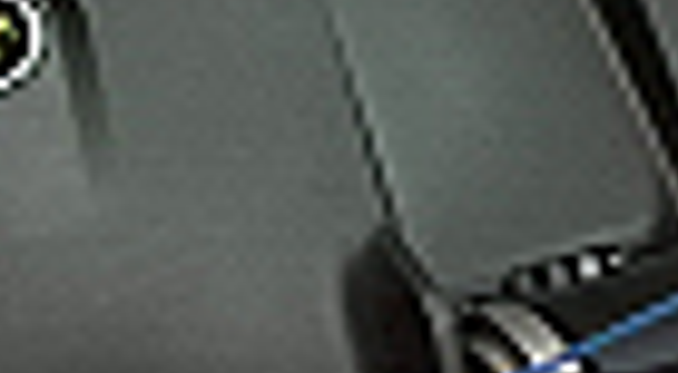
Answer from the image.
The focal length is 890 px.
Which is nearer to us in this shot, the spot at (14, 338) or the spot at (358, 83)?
The spot at (14, 338).
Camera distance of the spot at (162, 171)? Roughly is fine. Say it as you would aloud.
Four hundred thirty-nine millimetres.
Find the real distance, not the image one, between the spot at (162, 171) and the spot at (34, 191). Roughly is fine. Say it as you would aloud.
Sixty millimetres.
